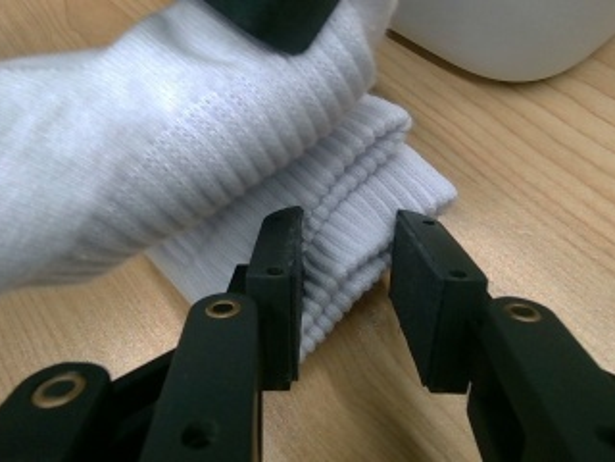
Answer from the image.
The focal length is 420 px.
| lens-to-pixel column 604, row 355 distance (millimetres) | 101 |
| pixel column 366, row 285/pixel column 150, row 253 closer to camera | pixel column 366, row 285 |
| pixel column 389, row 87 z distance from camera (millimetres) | 149 |
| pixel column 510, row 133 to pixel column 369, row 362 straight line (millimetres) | 86 |
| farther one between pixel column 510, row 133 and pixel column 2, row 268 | pixel column 510, row 133 |
